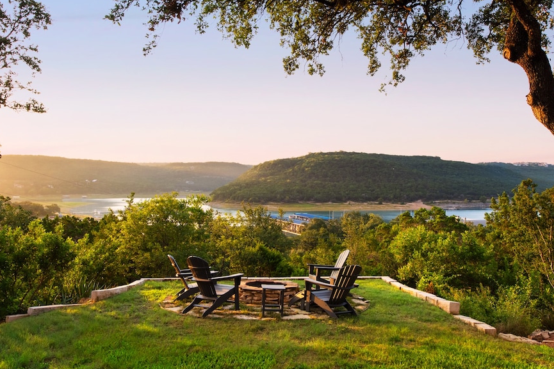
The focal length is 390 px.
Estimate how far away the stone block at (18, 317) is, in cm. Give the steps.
Endpoints: (5, 321), (27, 314)
True span ≈ 34.1 cm
Apparent span = sqrt((27 - 5)^2 + (321 - 314)^2) = 23 px
Depth = focal length * true span / apparent span = 390 * 34.1 / 23 = 578.2 cm
